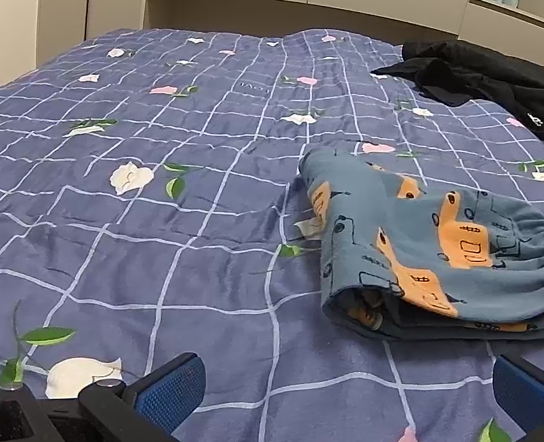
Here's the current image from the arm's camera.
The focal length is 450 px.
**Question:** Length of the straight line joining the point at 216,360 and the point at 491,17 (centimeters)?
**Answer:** approx. 201.4 cm

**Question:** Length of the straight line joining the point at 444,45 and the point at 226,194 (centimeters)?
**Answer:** approx. 90.2 cm

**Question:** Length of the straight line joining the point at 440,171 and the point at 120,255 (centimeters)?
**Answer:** approx. 33.9 cm

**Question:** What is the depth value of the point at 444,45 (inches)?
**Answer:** approx. 40.7 in

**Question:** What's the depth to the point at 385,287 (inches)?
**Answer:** approx. 8.2 in

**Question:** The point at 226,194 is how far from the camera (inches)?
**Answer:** approx. 15.6 in

